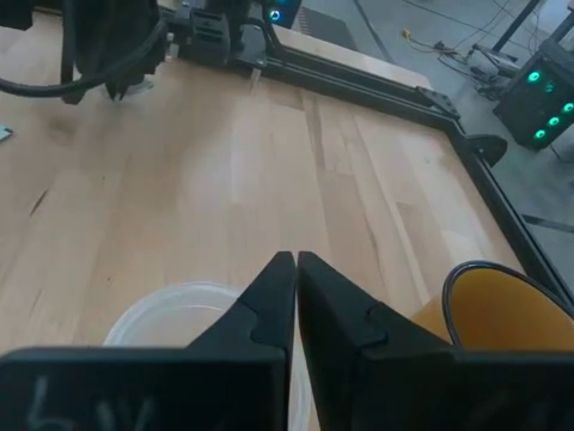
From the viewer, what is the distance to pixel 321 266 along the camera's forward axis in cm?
10.0

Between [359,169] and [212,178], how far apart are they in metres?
0.186

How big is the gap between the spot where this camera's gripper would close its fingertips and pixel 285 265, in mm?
11

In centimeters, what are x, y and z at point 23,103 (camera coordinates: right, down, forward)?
(-23.5, -10.0, 32.5)

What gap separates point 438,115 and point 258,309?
60.5 cm

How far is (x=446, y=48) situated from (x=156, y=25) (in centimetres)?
459.5

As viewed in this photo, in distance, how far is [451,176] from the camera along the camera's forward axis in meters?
0.531

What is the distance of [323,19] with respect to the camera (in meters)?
3.416

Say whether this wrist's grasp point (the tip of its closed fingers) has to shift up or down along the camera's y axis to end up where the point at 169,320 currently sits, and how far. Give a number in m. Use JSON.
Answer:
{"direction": "down", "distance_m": 0.040}

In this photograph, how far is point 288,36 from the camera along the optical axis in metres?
0.617

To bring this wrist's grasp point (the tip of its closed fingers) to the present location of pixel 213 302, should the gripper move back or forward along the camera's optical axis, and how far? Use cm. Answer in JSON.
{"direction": "forward", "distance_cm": 11.0}

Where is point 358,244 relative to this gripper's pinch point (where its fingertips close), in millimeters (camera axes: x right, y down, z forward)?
(64, 9, 261)

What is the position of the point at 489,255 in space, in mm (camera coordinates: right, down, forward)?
(220, 44, 440)

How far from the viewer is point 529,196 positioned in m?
2.729

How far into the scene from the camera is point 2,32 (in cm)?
37.9

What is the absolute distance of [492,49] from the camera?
14.369 feet

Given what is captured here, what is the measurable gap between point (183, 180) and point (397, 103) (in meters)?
0.375

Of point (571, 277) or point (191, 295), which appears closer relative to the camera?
point (191, 295)

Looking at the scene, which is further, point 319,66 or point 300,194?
point 319,66

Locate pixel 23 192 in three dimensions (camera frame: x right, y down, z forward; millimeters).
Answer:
(-193, -17, 268)

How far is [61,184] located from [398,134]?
43.3 cm

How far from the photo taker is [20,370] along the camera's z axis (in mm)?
32

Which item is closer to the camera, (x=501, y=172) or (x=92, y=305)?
(x=92, y=305)

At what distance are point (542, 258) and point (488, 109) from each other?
346.5cm

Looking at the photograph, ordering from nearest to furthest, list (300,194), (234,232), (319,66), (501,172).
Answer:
(234,232), (300,194), (319,66), (501,172)

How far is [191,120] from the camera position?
1.310 feet

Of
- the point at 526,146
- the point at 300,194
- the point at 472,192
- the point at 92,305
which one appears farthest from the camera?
the point at 526,146
